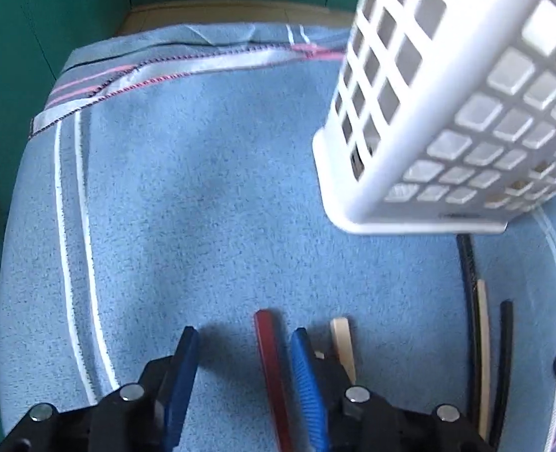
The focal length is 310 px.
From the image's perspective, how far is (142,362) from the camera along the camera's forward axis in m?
0.112

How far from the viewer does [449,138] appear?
8.5cm

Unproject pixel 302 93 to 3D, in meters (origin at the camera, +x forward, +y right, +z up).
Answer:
(0.181, 0.017, 0.083)

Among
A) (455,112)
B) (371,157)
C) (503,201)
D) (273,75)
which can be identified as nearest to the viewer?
(455,112)

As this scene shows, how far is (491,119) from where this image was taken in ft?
0.243

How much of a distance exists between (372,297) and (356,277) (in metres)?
0.012

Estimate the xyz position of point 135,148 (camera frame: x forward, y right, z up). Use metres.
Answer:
(0.149, -0.074, 0.043)

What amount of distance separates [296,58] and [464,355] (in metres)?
0.211

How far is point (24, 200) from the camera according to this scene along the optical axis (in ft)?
0.427

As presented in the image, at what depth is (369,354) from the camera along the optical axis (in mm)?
130

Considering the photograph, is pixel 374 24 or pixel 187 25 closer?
pixel 374 24

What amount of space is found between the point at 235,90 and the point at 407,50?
0.393ft

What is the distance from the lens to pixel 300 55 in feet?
0.638

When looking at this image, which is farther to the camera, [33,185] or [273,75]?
[273,75]

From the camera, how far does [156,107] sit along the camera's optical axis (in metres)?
0.160

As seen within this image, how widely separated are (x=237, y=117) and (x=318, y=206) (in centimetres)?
6.7

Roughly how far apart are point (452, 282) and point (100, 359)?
183mm

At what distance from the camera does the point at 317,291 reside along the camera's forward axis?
0.138 m

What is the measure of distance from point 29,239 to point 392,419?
17.4cm

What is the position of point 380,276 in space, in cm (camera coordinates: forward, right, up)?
(14.6, 5.1, -2.4)

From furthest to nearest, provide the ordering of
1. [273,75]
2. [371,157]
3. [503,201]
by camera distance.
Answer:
[273,75]
[503,201]
[371,157]

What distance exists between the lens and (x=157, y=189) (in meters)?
0.142

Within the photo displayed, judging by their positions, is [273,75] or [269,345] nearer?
[269,345]
